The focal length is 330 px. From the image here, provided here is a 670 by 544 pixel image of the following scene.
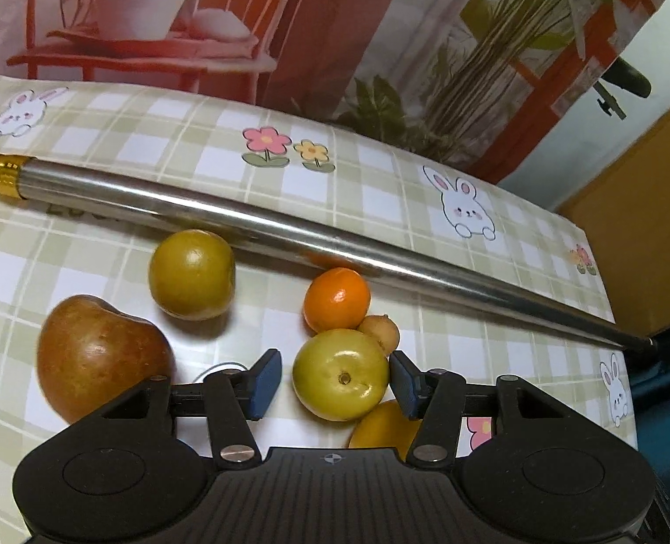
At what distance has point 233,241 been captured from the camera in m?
0.179

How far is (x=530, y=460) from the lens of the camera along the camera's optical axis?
50 millimetres

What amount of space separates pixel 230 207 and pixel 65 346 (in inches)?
4.50

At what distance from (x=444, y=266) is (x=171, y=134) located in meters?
0.229

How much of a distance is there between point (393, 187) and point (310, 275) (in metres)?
0.127

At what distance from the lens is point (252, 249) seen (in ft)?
0.603

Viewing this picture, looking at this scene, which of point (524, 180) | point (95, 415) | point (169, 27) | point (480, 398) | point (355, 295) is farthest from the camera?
point (524, 180)

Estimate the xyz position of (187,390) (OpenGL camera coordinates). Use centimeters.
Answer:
(-4.7, -3.8, -9.2)

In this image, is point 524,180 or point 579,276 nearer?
point 579,276

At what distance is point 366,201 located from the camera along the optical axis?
0.258 m

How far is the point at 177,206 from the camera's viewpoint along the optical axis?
0.163 m

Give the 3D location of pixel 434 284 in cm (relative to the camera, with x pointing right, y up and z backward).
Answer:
(6.6, -0.8, -21.2)

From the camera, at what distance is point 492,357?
229mm

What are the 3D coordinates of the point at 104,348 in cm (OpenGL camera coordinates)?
(-8.1, -2.6, -9.2)

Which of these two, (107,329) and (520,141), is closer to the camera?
(107,329)

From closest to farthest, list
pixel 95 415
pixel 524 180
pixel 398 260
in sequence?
1. pixel 95 415
2. pixel 398 260
3. pixel 524 180

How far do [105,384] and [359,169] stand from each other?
25.0 centimetres

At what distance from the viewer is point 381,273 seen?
201 millimetres

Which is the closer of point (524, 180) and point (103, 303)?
point (103, 303)

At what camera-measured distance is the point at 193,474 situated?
0.162 ft

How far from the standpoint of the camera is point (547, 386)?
9.36 inches

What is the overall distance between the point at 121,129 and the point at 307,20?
28.8 centimetres

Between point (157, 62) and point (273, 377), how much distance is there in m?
0.464
